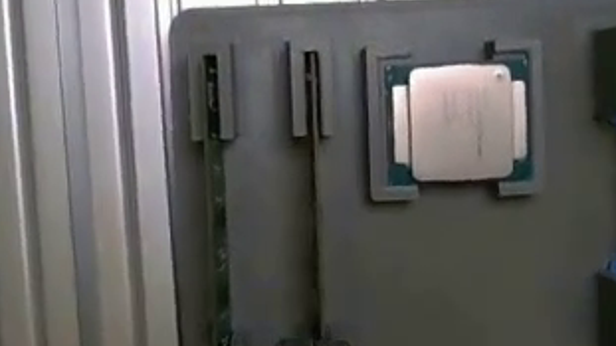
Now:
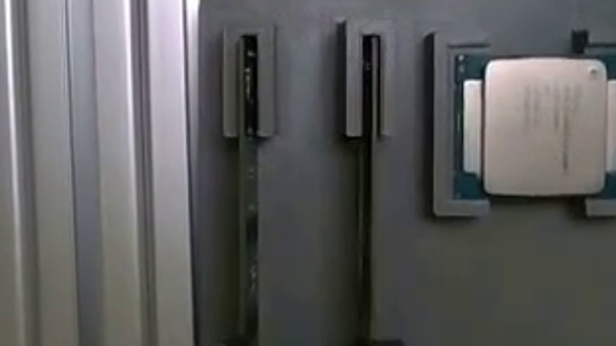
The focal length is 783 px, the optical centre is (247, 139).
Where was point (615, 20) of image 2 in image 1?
[518, 31]
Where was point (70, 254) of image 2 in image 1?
[68, 246]
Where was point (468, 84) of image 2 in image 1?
[396, 89]
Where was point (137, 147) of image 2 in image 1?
[122, 153]
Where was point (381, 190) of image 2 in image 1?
[328, 181]
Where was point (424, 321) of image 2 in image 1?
[370, 290]
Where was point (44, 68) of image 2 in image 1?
[40, 89]
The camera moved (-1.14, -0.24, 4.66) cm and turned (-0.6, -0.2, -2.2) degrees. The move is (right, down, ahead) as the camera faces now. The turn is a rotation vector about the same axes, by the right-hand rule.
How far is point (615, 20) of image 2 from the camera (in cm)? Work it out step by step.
In image 1: (518, 31)
Lens distortion: small
Without the rotation = (518, 31) rotated by (0.6, 0.2, 2.2) degrees = (526, 33)
Parallax in x = 526 - 615 = -89 px
Pixels from centre = 526 - 247 = 279 px
Depth = (focal length * move right - pixels from centre * move ahead) / parallax = (783 * (-1.14) - 279 * 4.66) / (-89) = (-892.62 - 1300.14) / (-89) = -2192.76 / (-89) = 24.6 cm
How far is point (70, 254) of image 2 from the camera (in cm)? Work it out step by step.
In image 1: (68, 246)
Lens distortion: small
Without the rotation = (68, 246) rotated by (0.6, 0.2, 2.2) degrees = (67, 231)
Parallax in y = 231 - 254 = -23 px
Pixels from centre = 231 - 139 = 92 px
Depth = (focal length * move down - pixels from centre * move ahead) / parallax = (783 * (-0.24) - 92 * 4.66) / (-23) = (-187.92 - 428.72) / (-23) = -616.64 / (-23) = 26.8 cm
